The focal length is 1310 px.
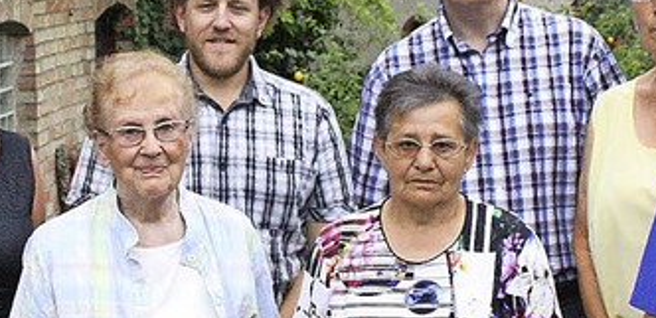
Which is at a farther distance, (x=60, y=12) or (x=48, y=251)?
(x=60, y=12)

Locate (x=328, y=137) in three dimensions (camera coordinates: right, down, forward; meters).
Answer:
(0.00, -0.06, 3.53)

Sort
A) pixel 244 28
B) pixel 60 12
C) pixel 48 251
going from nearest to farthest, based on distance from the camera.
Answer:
pixel 48 251 < pixel 244 28 < pixel 60 12

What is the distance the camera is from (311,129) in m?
3.52

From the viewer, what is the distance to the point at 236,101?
11.4 feet

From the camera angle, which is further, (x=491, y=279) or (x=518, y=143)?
(x=518, y=143)

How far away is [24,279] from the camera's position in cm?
287

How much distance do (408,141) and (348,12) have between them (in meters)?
10.6

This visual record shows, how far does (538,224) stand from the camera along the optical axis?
11.9ft

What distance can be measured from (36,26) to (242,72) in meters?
5.30

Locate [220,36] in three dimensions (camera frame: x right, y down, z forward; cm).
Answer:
(-28, -32, 341)

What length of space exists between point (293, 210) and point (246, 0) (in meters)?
0.56

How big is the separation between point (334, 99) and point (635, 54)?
112 inches

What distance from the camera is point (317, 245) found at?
3.03 metres

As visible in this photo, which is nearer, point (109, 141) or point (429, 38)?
point (109, 141)

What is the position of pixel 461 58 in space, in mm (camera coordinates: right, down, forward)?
(374, -283, 3735)

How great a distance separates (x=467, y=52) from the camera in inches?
147

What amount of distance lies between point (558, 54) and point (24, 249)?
158 cm

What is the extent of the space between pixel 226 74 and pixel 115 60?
0.55m

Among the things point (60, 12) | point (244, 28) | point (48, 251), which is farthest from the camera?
point (60, 12)

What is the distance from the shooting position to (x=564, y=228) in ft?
12.0

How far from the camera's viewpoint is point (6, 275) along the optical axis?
3.21 metres

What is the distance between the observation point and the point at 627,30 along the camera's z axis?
14075mm
